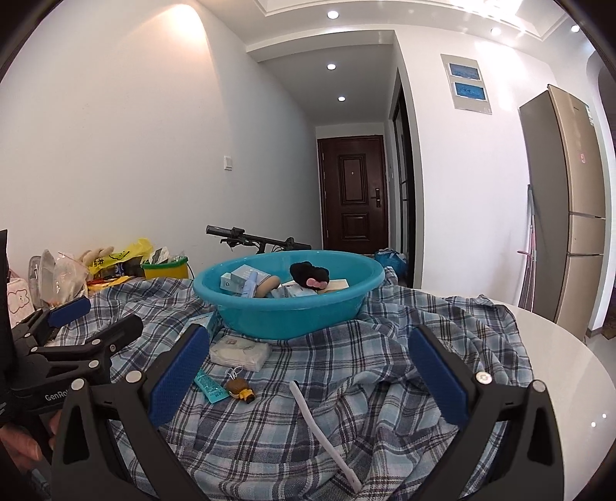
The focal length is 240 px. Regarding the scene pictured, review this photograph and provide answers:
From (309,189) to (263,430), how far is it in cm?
355.5

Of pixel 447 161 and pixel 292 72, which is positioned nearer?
pixel 447 161

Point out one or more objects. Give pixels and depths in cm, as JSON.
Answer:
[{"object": "white strap", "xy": [315, 429], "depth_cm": 16.7}]

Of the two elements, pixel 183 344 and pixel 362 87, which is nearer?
pixel 183 344

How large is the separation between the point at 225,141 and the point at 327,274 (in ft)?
4.56

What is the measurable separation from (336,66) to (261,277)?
2525mm

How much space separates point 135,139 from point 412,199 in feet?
8.30

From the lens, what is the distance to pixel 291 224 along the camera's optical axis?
274.4cm

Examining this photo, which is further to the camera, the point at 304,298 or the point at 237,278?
the point at 237,278

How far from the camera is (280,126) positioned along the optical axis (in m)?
2.31

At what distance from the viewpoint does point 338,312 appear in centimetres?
33.0

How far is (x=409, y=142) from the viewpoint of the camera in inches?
86.08

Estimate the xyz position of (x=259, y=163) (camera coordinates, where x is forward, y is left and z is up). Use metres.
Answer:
(1.896, 0.408, 0.804)

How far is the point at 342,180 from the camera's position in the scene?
4107mm

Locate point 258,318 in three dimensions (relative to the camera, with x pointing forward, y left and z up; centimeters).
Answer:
(31.1, 6.6, -8.3)

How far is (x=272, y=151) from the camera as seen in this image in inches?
84.00

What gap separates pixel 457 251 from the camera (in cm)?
141.0

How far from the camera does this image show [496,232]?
1.29 meters
